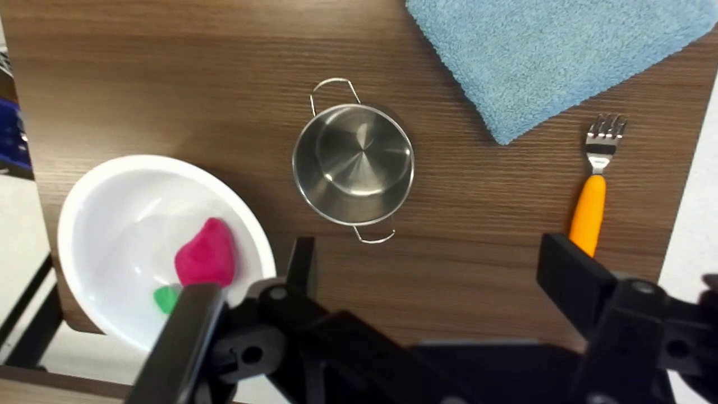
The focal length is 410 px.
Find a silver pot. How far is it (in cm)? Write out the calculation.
Position in the image: (353, 164)
Edges: (295, 143), (412, 178)
Size in pixels = sqrt((412 - 295)**2 + (178 - 143)**2) = 122 px
True size ~ 11.0 cm
Depth = focal length * true size / size in pixels = 410 * 11.0 / 122 = 37.0 cm
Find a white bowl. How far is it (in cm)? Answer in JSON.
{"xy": [113, 242], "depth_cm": 43.5}
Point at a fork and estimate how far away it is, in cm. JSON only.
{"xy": [594, 197], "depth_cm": 34.5}
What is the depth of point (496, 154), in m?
0.361
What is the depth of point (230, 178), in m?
0.411
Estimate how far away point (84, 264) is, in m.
0.417
